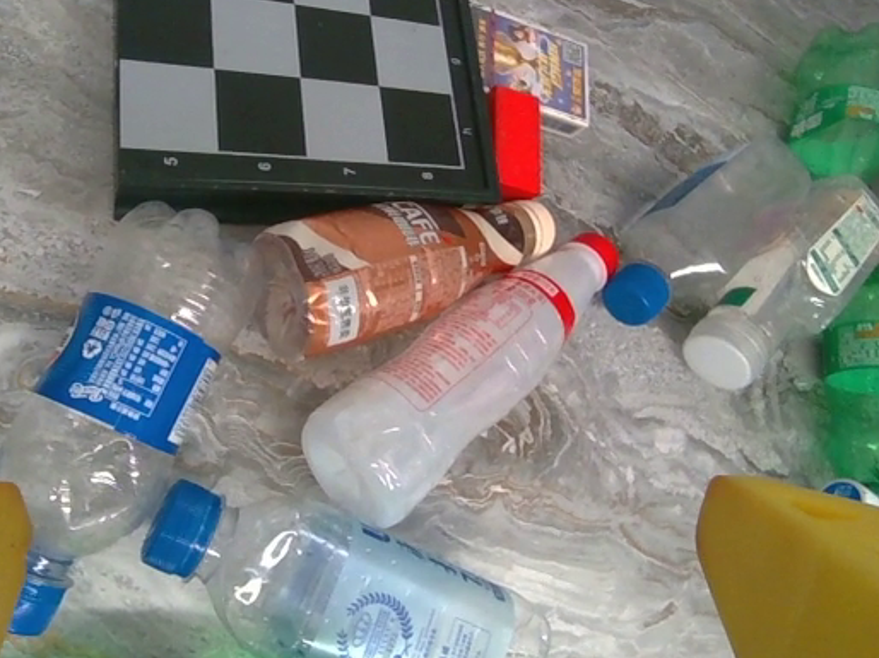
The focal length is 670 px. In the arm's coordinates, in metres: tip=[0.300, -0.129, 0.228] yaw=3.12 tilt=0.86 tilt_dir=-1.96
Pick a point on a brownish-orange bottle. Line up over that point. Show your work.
Brownish-orange bottle: pixel (359, 274)
Where the gripper would land: (180, 506)
Gap right in the picture ≈ 0.060 m
Gap up in the picture ≈ 0.088 m
Picture right, in the arm's axes = (cos(yaw), sin(yaw)) = (cos(3.12), sin(3.12)) = (-1.000, 0.022)
Picture up, in the arm's axes = (-sin(yaw), cos(yaw)) = (-0.022, -1.000)
Move = gap right × picture right + gap up × picture up = 0.060 × (-1.000, 0.022) + 0.088 × (-0.022, -1.000) = (-0.062, -0.087) m
Goal = tip + move = (0.300, -0.129) + (-0.062, -0.087) = (0.238, -0.216) m
Length of the move = √((-0.062)² + (-0.087)²) = 0.107 m
Already lined up (within 0.02 m)? 0.107 ≥ 0.02, so no
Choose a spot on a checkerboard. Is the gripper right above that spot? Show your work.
Checkerboard: pixel (298, 55)
Where the gripper would land: (180, 506)
Gap right in the picture ≈ 0.038 m
Gap up in the picture ≈ 0.199 m
Picture right, in the arm's axes = (cos(yaw), sin(yaw)) = (cos(3.12), sin(3.12)) = (-1.000, 0.022)
Picture up, in the arm's axes = (-sin(yaw), cos(yaw)) = (-0.022, -1.000)
Move = gap right × picture right + gap up × picture up = 0.038 × (-1.000, 0.022) + 0.199 × (-0.022, -1.000) = (-0.042, -0.198) m
Goal = tip + move = (0.300, -0.129) + (-0.042, -0.198) = (0.258, -0.327) m
Length of the move = √((-0.042)² + (-0.198)²) = 0.202 m
Lined up (within 0.02 m)? 0.202 ≥ 0.02, so no
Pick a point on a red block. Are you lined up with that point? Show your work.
Red block: pixel (515, 110)
Where the gripper would land: (180, 506)
Gap right in the picture ≈ 0.165 m
Gap up in the picture ≈ 0.204 m
Picture right, in the arm's axes = (cos(yaw), sin(yaw)) = (cos(3.12), sin(3.12)) = (-1.000, 0.022)
Picture up, in the arm's axes = (-sin(yaw), cos(yaw)) = (-0.022, -1.000)
Move = gap right × picture right + gap up × picture up = 0.165 × (-1.000, 0.022) + 0.204 × (-0.022, -1.000) = (-0.169, -0.200) m
Goal = tip + move = (0.300, -0.129) + (-0.169, -0.200) = (0.131, -0.329) m
Length of the move = √((-0.169)² + (-0.200)²) = 0.262 m
Lined up (within 0.02 m)? 0.262 ≥ 0.02, so no
